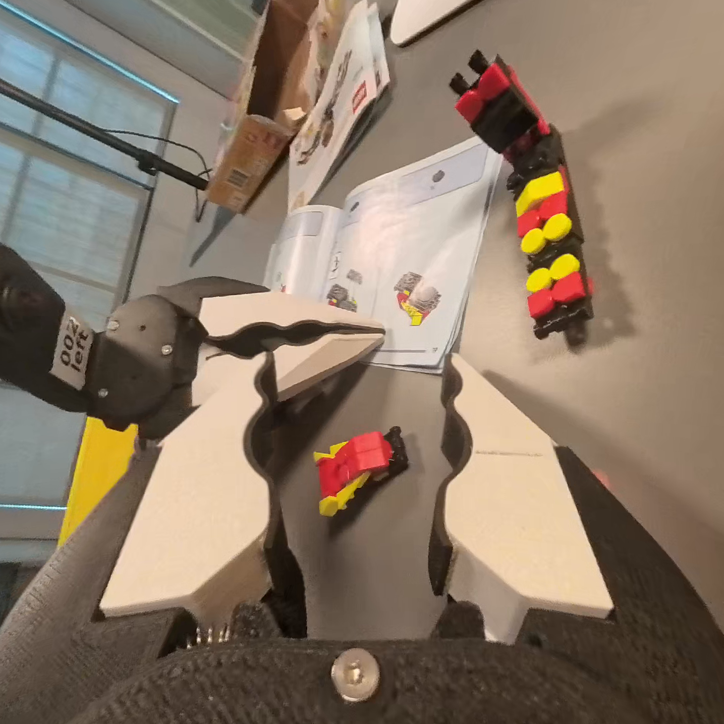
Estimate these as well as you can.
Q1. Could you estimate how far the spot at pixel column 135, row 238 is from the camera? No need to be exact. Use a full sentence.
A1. Measured from the camera, the spot at pixel column 135, row 238 is 289 centimeters away.

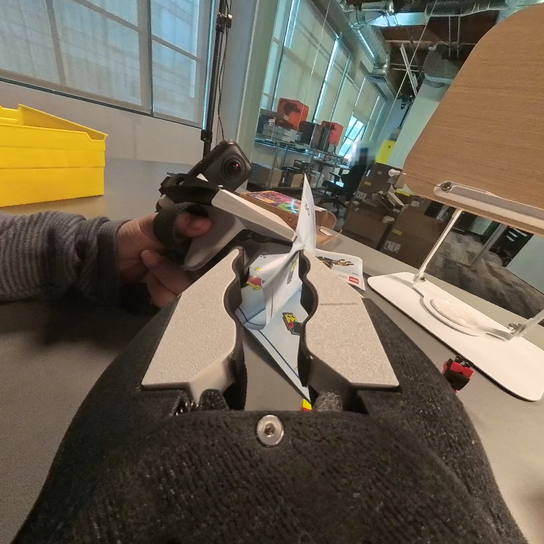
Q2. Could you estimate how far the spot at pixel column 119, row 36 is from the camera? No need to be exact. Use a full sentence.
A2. Measured from the camera, the spot at pixel column 119, row 36 is 216 centimeters away.

